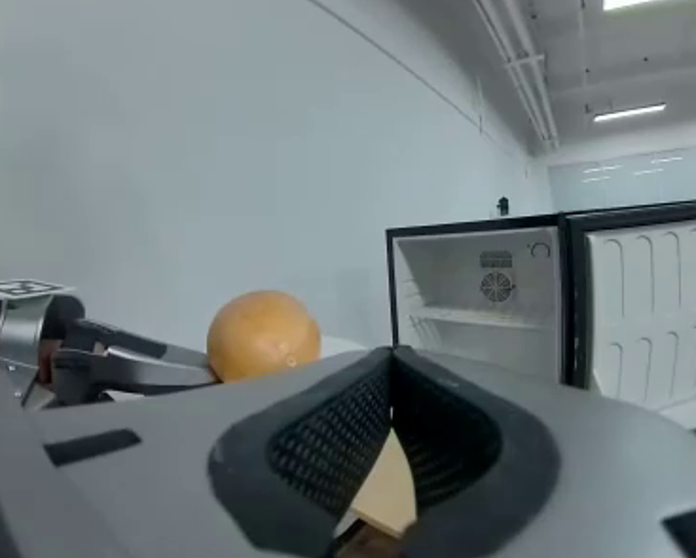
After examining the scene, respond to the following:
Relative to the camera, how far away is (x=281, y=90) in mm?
729

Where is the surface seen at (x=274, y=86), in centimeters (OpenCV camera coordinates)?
(-23.7, -54.1, 70.9)

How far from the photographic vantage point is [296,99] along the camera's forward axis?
2.530ft

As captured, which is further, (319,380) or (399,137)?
(399,137)

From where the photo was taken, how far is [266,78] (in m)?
0.688

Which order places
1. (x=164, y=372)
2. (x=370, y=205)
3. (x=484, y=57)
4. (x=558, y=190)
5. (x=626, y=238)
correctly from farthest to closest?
(x=558, y=190) > (x=484, y=57) > (x=370, y=205) > (x=626, y=238) > (x=164, y=372)

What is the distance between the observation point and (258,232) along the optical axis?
746 millimetres

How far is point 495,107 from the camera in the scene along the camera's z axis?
2.363 m

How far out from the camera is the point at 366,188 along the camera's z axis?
40.63 inches

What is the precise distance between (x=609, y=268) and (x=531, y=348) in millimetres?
355

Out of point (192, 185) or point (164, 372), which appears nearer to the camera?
point (164, 372)

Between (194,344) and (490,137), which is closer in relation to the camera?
(194,344)

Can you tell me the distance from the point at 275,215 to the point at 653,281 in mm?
848

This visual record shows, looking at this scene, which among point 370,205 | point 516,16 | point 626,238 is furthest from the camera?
point 516,16

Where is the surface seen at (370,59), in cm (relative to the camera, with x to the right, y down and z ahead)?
(6.8, -92.5, 98.9)

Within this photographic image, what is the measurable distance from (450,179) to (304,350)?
163.3cm

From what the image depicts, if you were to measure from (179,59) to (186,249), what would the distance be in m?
0.448

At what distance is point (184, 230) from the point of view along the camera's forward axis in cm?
61.3

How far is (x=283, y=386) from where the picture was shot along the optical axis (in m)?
0.093

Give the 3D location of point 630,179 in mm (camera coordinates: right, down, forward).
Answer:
(4215, -1244, 2857)

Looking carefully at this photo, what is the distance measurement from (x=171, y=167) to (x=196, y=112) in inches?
5.84

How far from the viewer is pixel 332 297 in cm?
94.5

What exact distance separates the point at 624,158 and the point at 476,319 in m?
4.822
